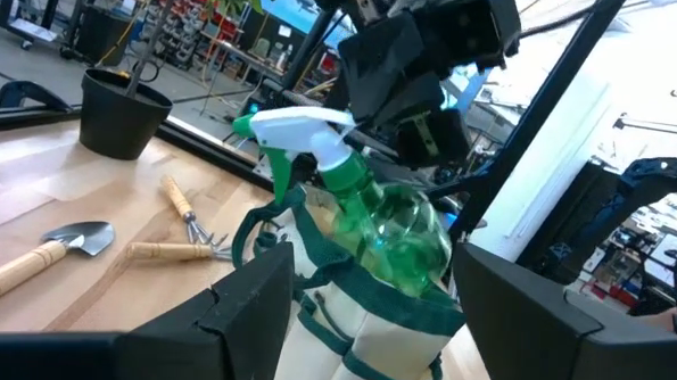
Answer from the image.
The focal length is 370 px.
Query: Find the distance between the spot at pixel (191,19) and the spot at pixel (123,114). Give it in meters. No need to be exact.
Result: 4.25 meters
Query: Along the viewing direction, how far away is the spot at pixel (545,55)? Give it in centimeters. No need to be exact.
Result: 406 centimeters
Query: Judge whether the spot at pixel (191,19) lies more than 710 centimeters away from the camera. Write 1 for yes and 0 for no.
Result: 0
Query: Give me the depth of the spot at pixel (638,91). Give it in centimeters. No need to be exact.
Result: 357 centimeters
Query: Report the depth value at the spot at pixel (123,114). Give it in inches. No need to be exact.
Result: 19 inches
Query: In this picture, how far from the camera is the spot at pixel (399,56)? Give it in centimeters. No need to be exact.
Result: 22 centimeters
